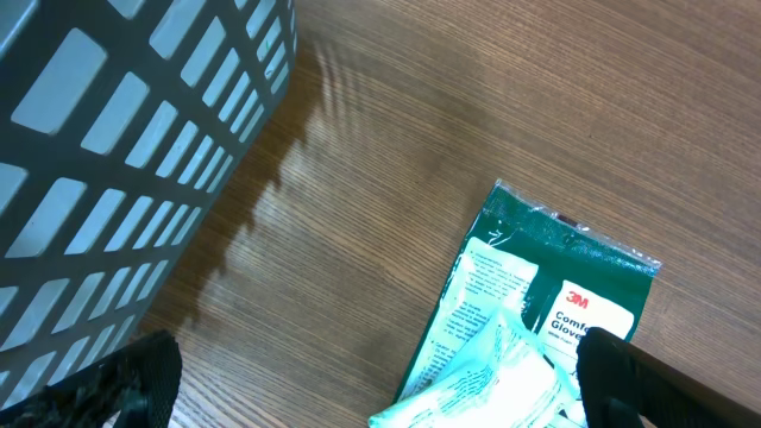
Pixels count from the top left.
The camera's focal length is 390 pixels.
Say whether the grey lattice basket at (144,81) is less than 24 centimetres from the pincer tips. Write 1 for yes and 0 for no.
1
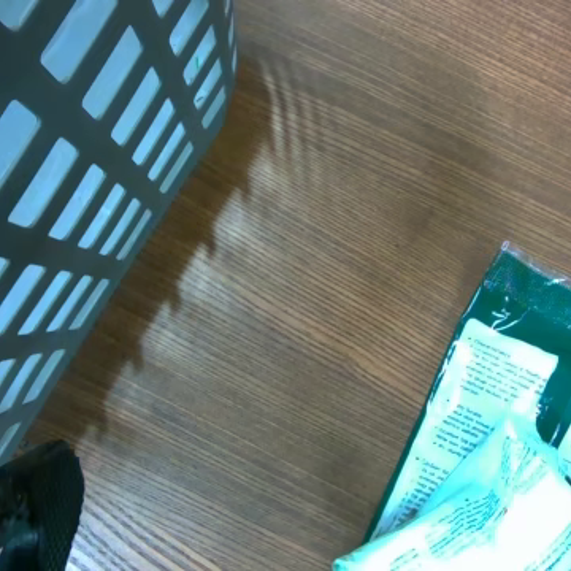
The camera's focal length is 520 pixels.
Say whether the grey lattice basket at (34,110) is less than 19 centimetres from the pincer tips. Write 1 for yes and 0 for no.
1
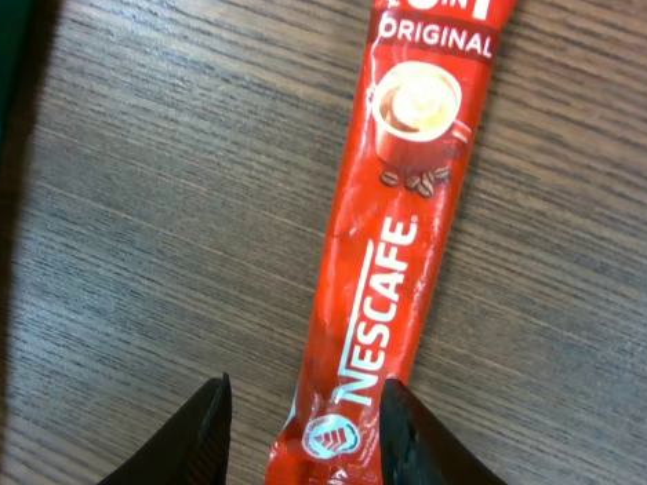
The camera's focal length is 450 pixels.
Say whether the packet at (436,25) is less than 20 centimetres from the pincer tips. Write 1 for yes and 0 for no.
1
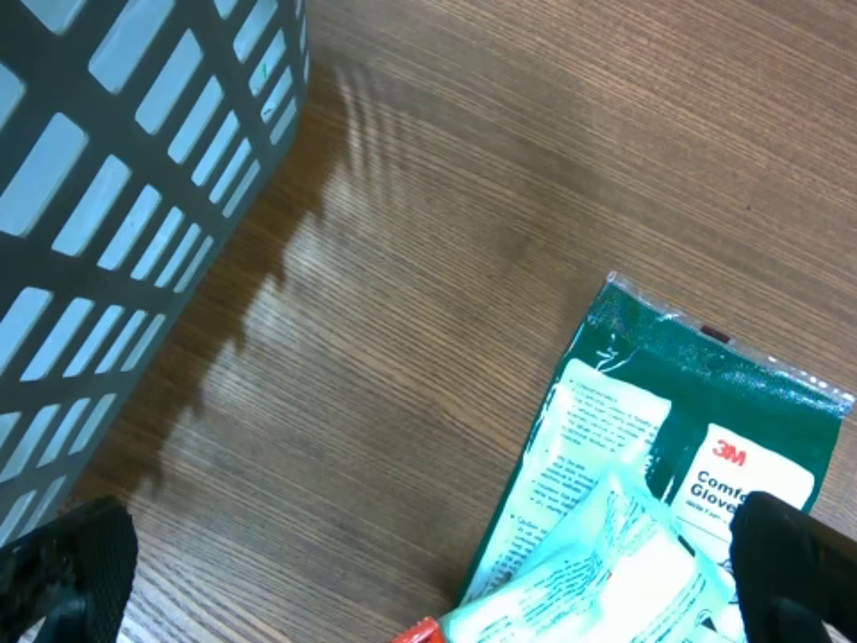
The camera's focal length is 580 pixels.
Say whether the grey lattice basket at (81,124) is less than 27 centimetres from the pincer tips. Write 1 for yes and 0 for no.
1
